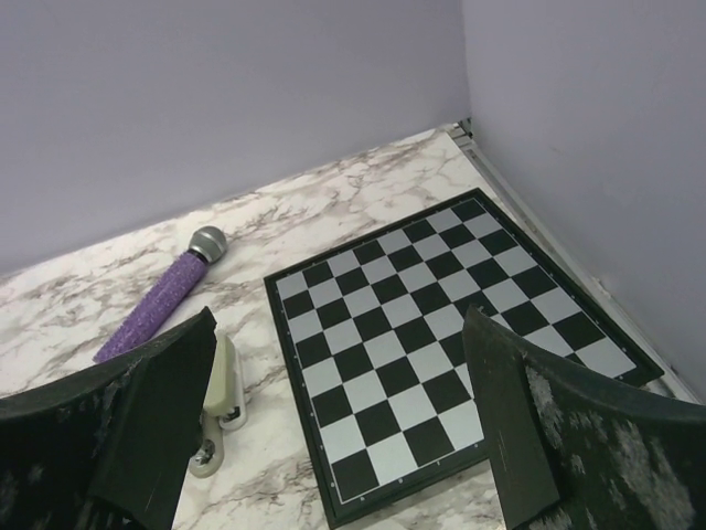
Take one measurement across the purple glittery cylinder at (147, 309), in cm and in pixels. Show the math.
Physical size ~ 3.9 cm
Edge pixels: (140, 303), (162, 322)
Size in the image = sqrt((162 - 140)**2 + (322 - 303)**2) = 29 px
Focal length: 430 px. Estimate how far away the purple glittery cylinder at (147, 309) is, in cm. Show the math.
Depth = focal length * physical size / size in the image = 430 * 3.9 / 29 = 57.8 cm
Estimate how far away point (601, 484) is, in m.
0.07
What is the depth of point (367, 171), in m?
0.72
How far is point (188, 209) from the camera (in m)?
0.77
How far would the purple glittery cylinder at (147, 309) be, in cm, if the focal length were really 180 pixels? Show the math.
Depth = focal length * physical size / size in the image = 180 * 3.9 / 29 = 24.2 cm
